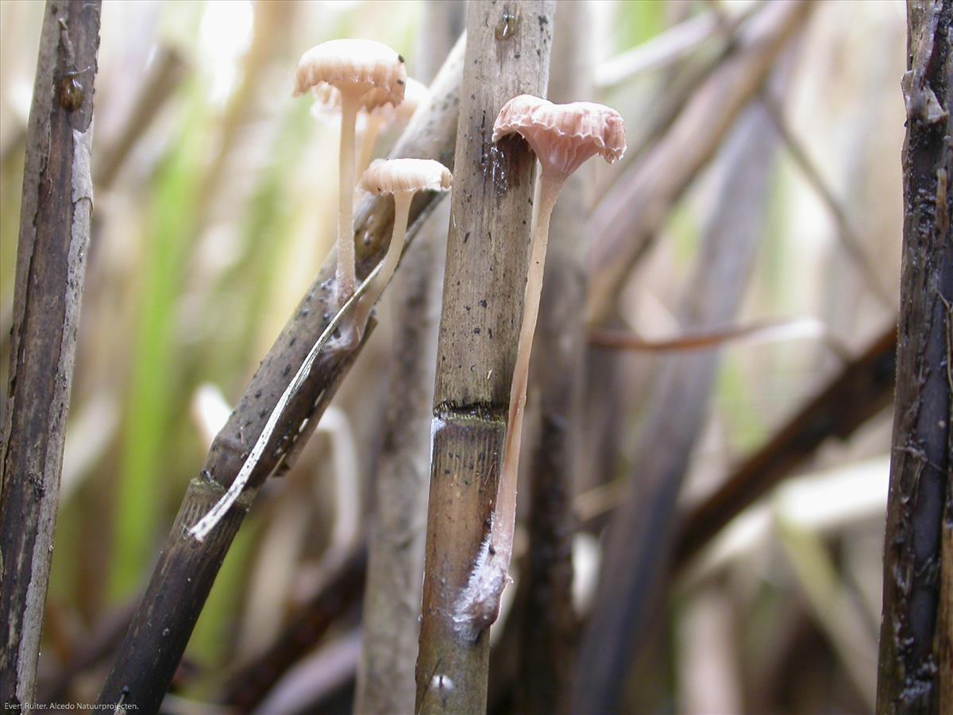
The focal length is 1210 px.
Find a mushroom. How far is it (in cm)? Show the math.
Pixel: (557, 163)
Endpoints: (472, 635), (568, 106)
Size in pixels = sqrt((568 - 472)^2 + (635 - 106)^2) = 538 px
Actual size ≈ 3.8 cm
Distance from the camera = focal length * actual size / size in pixels = 1210 * 3.8 / 538 = 8.5 cm
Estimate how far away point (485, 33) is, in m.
0.089
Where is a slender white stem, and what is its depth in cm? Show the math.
Pixel: (505, 507)
Endpoints: (475, 637), (551, 175)
Size in pixels = sqrt((551 - 475)^2 + (637 - 175)^2) = 468 px
Actual size ≈ 3.3 cm
Distance from the camera = focal length * actual size / size in pixels = 1210 * 3.3 / 468 = 8.5 cm
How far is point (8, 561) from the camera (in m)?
0.086
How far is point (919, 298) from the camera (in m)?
0.086
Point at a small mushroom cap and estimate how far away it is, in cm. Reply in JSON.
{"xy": [563, 130], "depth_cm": 8.3}
